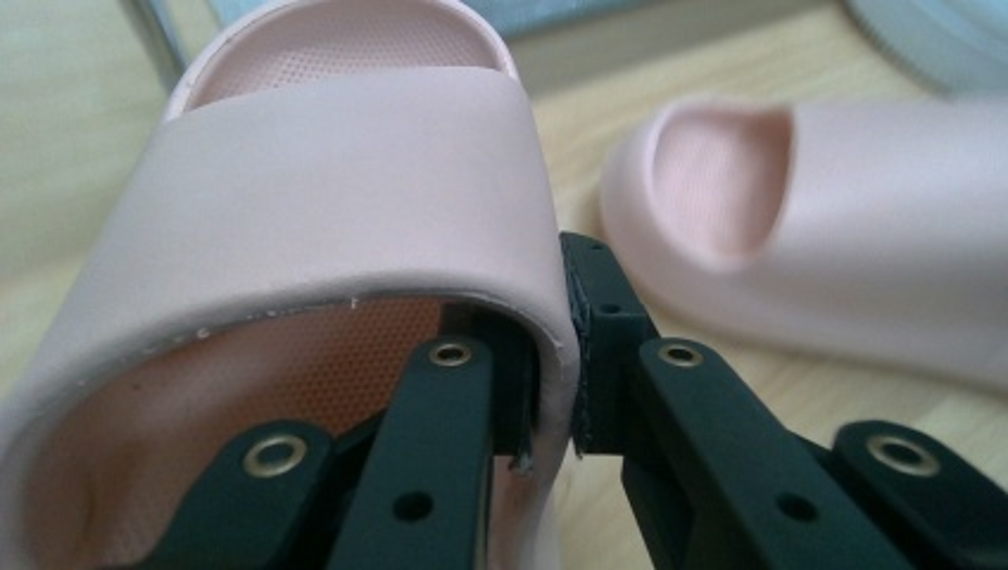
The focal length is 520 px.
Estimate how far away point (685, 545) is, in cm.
6.3
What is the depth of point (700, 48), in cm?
28.8
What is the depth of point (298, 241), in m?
0.075
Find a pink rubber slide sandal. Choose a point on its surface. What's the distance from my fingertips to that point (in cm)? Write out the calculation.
Where the fingertips would meet: pixel (526, 262), depth: about 10.8 cm
Pink rubber slide sandal: pixel (807, 219), depth: about 16.3 cm
Ahead = object depth - fingertip depth = 16.3 - 10.8 = 5.5 cm
Right of the fingertips: about 9.1 cm
Down from the fingertips: about -1.6 cm
Total distance = sqrt(ahead^2 + right^2 + down^2) = sqrt(5.5^2 + 9.1^2 + (-1.6)^2) = 10.8 cm
